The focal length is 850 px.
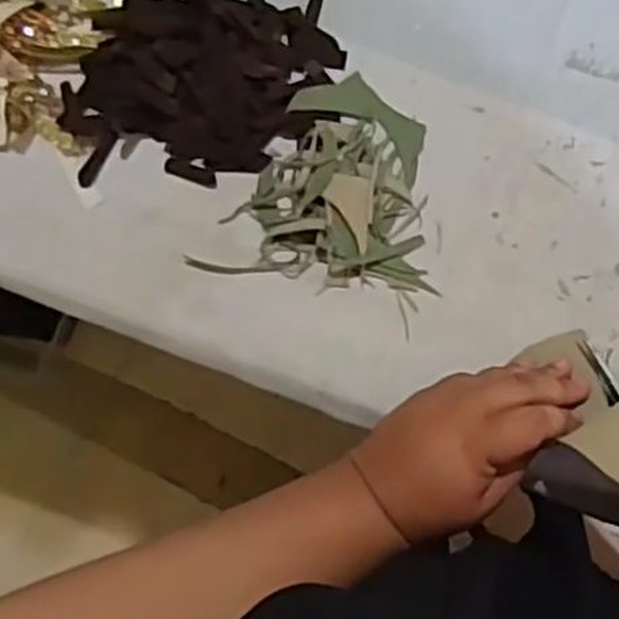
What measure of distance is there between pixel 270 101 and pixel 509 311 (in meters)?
0.201

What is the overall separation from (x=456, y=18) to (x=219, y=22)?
151 millimetres

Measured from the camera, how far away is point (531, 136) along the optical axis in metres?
0.524

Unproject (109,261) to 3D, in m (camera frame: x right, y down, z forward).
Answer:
(-0.121, -0.031, 0.564)

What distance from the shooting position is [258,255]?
547 millimetres

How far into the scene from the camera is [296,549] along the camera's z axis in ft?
1.462

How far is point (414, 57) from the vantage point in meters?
0.544

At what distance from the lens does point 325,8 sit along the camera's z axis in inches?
21.83

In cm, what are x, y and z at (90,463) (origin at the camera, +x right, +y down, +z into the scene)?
(-32.0, 23.0, 139.4)

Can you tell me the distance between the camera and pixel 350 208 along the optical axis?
525 millimetres

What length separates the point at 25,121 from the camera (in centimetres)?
57.8

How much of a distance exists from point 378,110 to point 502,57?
89mm

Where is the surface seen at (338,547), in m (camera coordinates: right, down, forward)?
(0.017, 0.123, 0.451)

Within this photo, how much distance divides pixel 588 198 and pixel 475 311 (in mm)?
102

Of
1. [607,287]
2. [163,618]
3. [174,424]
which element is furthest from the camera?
[174,424]

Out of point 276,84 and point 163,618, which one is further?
point 276,84

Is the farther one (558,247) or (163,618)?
(558,247)

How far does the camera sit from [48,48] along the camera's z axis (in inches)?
22.76

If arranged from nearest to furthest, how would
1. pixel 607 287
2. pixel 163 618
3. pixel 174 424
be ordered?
pixel 163 618 → pixel 607 287 → pixel 174 424

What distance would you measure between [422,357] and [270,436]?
2.778ft

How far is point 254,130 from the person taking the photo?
54.3cm

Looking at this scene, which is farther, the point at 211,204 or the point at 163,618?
the point at 211,204

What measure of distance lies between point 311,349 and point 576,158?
0.207 m
